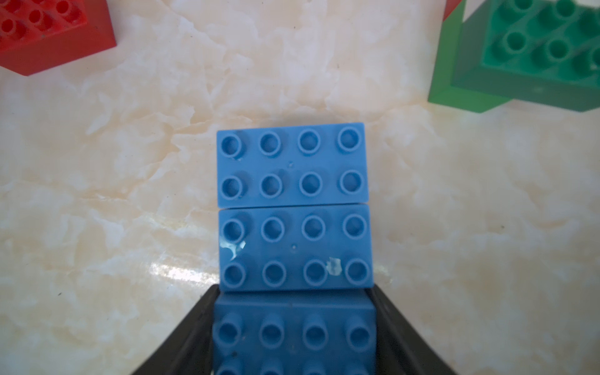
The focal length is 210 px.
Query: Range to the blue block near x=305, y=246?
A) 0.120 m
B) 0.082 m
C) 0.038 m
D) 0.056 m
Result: B
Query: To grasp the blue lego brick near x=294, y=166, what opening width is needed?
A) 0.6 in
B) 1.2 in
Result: B
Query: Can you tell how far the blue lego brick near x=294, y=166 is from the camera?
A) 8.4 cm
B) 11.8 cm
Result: A
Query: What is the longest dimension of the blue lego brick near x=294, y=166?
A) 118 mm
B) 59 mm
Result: B
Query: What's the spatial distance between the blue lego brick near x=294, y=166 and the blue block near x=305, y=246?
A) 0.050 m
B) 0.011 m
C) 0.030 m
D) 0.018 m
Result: C
